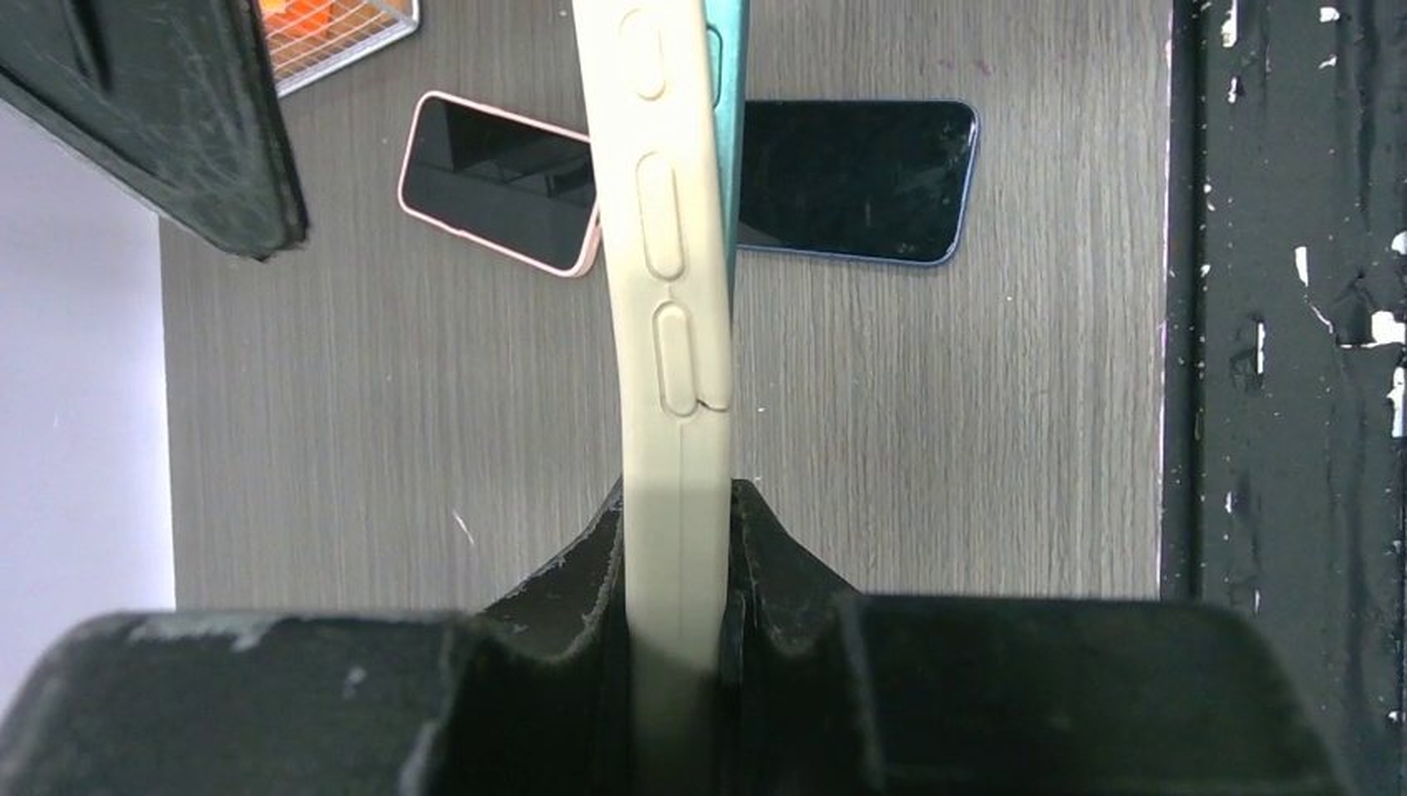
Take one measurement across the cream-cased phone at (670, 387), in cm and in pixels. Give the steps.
True size ≈ 1.1 cm
Opposite edges: (621, 392), (731, 383)
Size in pixels = sqrt((731 - 621)^2 + (392 - 383)^2) = 110 px
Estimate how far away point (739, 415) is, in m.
0.365
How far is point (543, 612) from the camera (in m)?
0.077
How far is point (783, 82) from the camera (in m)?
0.347
